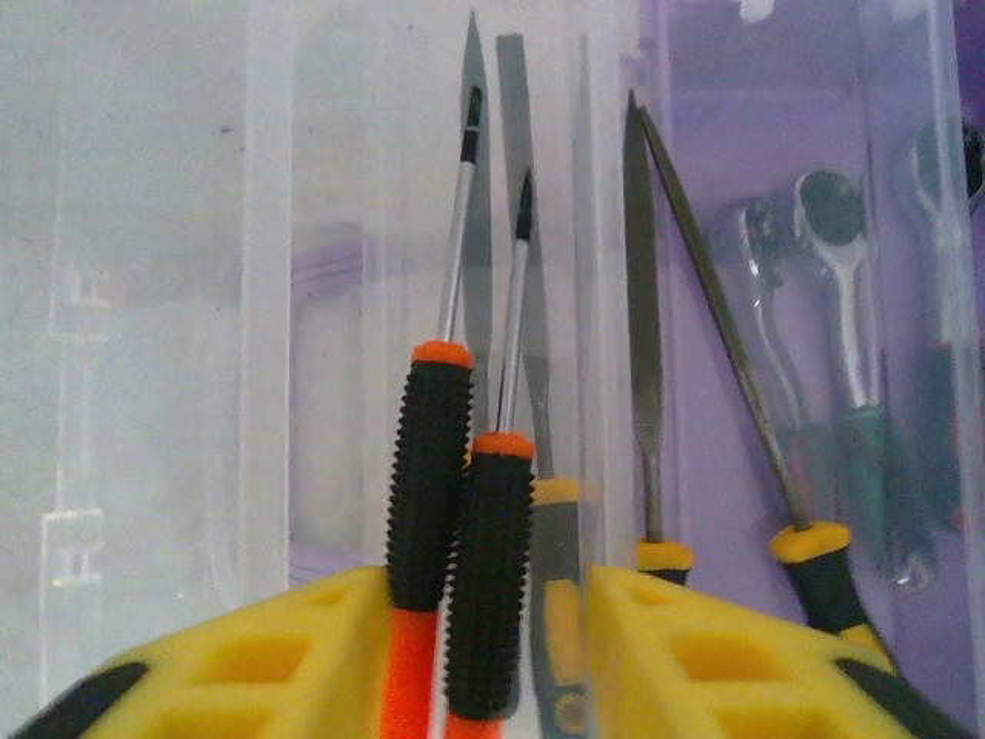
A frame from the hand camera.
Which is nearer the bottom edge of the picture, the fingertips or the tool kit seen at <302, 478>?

The fingertips are closer to the bottom edge than the tool kit seen at <302, 478>.

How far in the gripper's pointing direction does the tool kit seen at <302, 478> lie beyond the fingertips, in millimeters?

Around 115 millimeters to go.

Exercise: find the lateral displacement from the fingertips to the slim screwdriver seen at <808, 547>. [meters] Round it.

Close to 0.07 meters right.

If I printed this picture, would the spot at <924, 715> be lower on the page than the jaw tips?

Yes.

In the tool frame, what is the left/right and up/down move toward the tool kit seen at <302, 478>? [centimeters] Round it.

Move 7 centimeters left and 6 centimeters down.

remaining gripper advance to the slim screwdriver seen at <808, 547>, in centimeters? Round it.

4 centimeters in the pointing direction.

